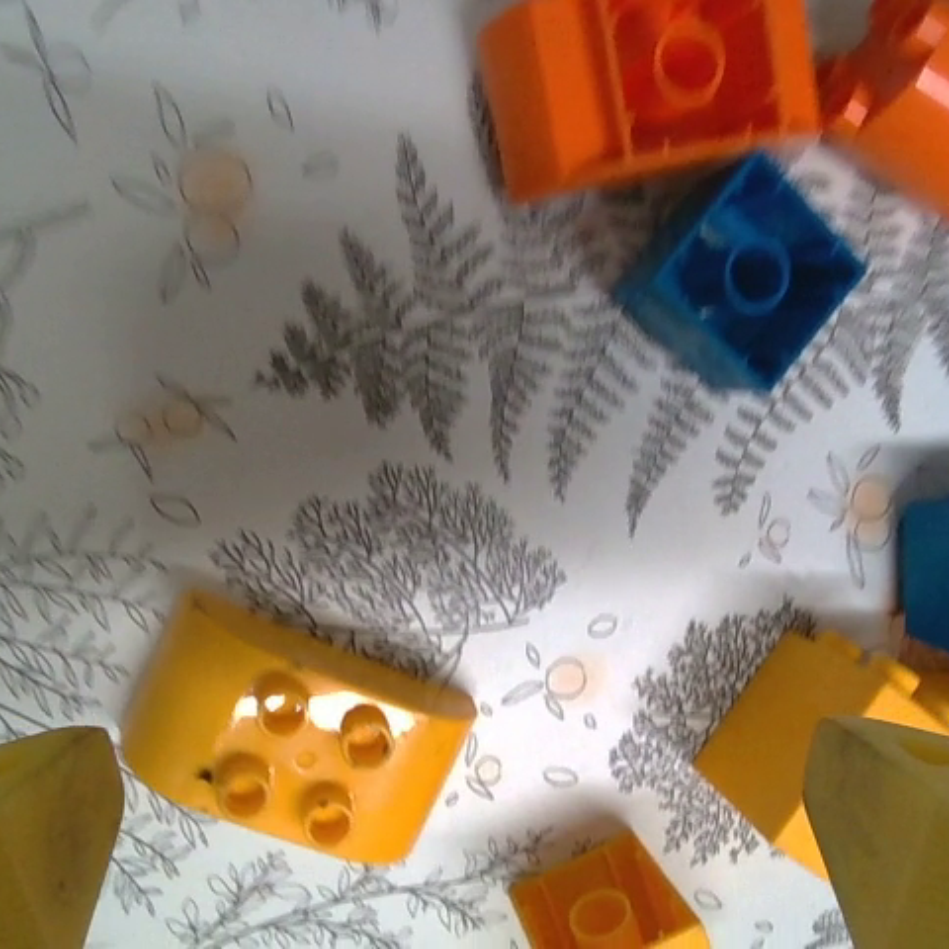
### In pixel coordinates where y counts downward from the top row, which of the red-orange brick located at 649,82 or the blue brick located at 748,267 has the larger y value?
the blue brick

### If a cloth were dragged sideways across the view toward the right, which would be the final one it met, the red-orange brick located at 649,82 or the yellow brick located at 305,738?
the red-orange brick

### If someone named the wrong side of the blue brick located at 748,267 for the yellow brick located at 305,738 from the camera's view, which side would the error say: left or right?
right

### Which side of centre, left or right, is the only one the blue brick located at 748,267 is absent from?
left

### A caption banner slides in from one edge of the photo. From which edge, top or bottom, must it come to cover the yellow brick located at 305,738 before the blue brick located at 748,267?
bottom

